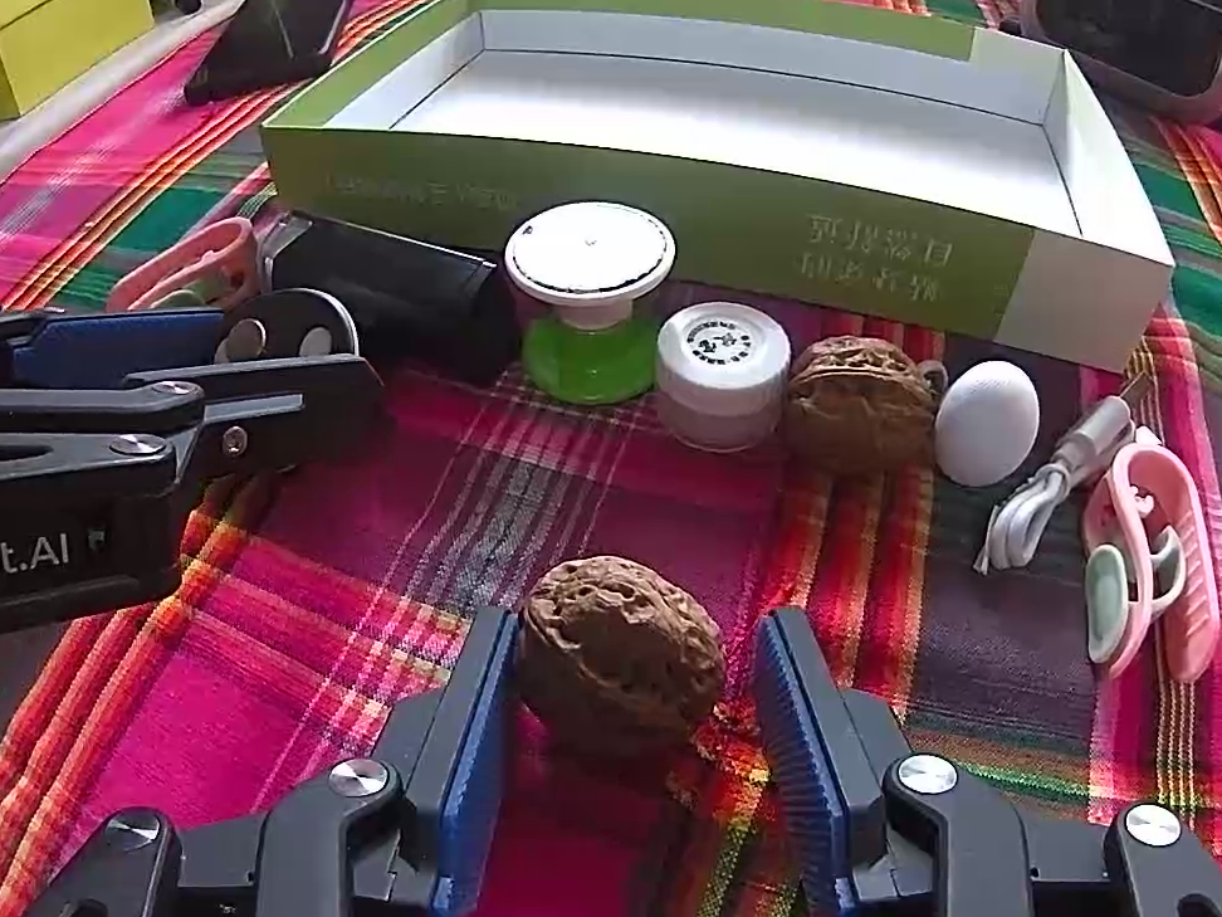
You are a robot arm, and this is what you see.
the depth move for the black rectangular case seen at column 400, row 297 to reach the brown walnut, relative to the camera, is closer
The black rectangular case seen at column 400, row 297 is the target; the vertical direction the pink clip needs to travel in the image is up.
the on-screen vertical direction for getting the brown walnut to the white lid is up
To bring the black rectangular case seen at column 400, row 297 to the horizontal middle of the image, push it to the right.
